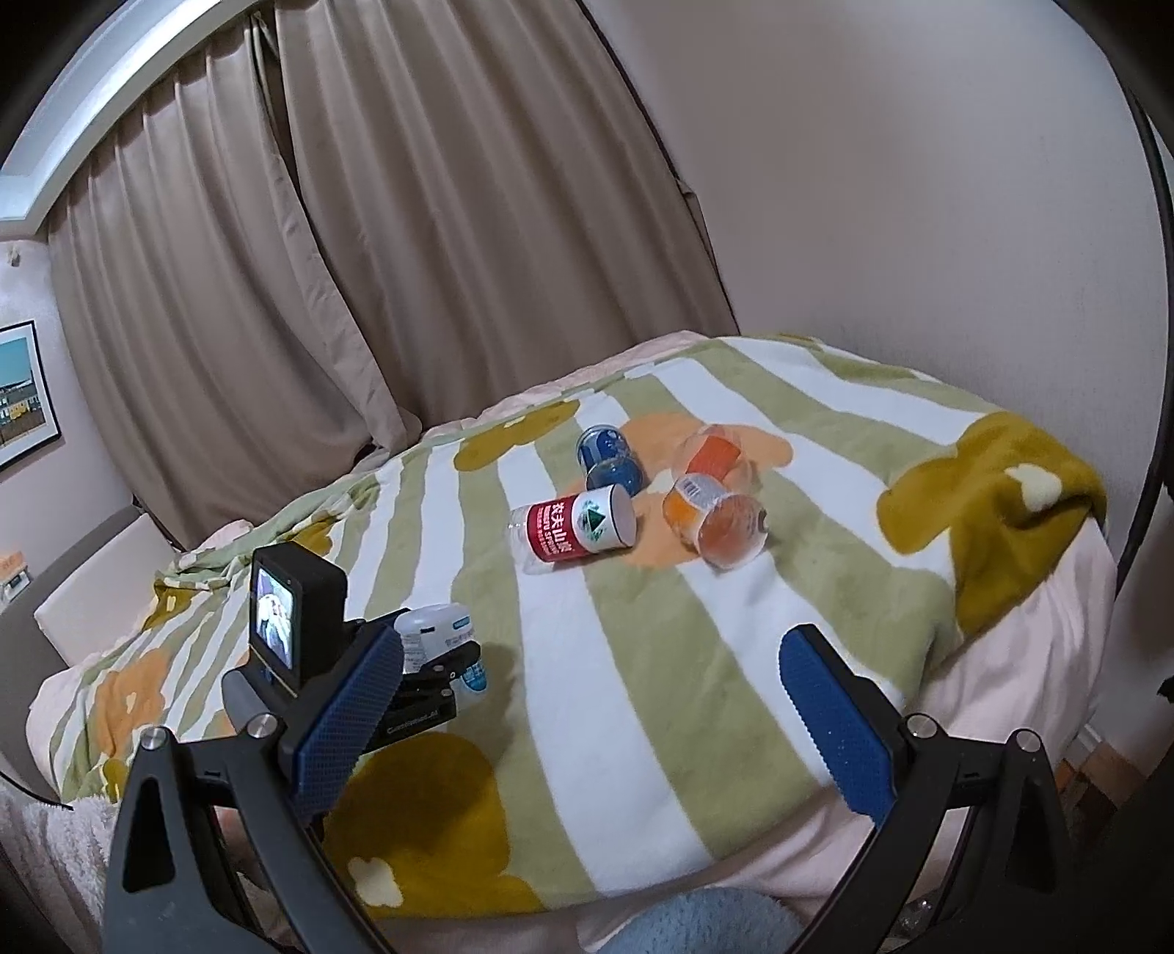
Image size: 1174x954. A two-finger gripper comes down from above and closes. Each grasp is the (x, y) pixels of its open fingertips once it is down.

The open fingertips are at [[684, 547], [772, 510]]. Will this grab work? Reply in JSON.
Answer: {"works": true}

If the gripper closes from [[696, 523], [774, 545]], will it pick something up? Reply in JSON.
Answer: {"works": false, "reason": "finger_hits_object"}

